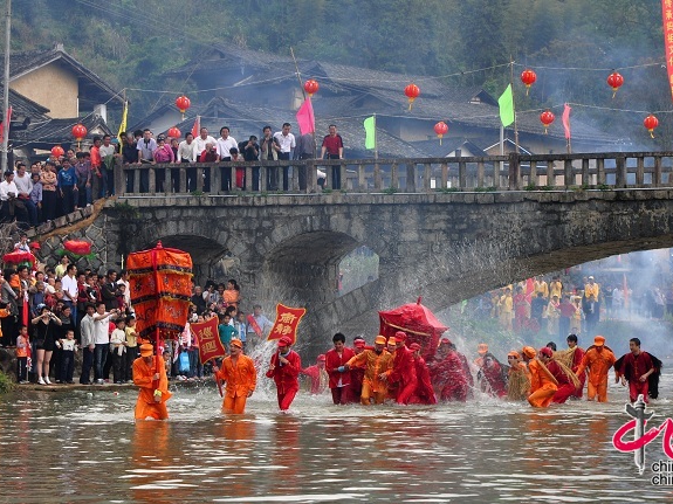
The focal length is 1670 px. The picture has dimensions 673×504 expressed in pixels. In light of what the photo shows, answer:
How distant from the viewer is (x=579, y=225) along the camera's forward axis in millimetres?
31483

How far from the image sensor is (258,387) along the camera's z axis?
28.9 meters

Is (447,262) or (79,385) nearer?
(79,385)

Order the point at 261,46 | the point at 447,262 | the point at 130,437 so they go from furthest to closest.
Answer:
the point at 261,46 → the point at 447,262 → the point at 130,437

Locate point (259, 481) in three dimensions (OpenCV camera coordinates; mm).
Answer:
(-695, 2063, 15029)

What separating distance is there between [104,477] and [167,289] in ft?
23.8

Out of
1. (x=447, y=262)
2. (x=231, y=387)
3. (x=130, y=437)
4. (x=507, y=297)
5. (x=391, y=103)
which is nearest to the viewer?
(x=130, y=437)

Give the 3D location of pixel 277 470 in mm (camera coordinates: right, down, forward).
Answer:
(-556, 2078, 15864)

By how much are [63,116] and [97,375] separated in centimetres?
2673

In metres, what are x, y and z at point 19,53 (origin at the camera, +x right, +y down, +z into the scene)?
(-10.15, -6.37, 53.51)

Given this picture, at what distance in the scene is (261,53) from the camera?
65211mm

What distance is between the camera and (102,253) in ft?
116

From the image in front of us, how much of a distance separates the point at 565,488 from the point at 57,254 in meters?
21.0

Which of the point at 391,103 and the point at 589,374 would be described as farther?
the point at 391,103

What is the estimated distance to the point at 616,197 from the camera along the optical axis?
3115 cm

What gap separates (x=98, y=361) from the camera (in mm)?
28656

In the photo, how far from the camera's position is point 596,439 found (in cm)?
1932

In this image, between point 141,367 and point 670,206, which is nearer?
point 141,367

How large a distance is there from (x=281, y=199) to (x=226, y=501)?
67.3 ft

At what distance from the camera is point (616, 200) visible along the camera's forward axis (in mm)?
31150

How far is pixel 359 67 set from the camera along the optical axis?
70.4 meters

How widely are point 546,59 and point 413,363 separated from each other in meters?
46.7

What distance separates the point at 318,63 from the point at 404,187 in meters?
28.8
